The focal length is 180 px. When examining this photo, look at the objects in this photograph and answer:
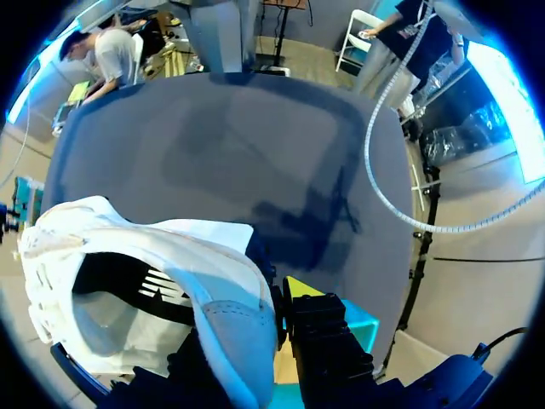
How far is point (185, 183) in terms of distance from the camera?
0.40 metres

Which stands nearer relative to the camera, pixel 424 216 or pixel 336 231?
pixel 336 231

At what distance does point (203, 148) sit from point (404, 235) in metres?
0.62

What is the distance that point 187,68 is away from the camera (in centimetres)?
91.9

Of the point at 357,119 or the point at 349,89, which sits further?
the point at 349,89

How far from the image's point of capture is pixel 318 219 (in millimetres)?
414

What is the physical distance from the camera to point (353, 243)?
413 mm

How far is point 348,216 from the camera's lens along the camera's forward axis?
16.58 inches

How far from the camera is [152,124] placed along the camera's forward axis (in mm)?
415

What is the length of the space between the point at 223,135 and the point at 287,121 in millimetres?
173

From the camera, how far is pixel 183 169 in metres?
0.40

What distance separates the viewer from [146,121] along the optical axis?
41.5cm

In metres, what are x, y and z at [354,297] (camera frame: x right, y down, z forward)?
(0.218, 0.232, 0.392)

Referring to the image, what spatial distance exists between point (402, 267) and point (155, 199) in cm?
71.6

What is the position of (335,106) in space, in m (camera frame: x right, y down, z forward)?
(0.201, -0.314, 0.468)

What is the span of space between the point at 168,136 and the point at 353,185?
521 millimetres

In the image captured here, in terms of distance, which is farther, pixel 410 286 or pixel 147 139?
pixel 410 286

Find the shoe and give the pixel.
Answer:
(154, 282)
